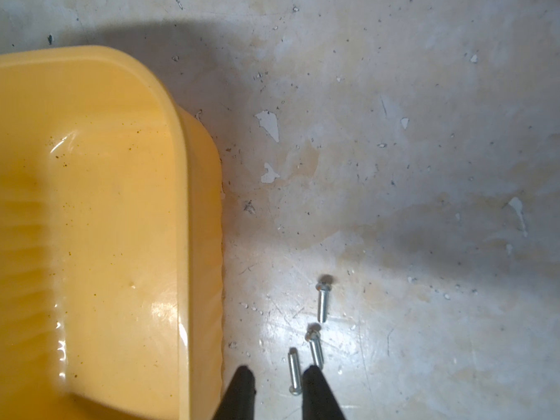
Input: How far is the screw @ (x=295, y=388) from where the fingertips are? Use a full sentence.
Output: The distance from the fingertips to the screw @ (x=295, y=388) is 93 mm.
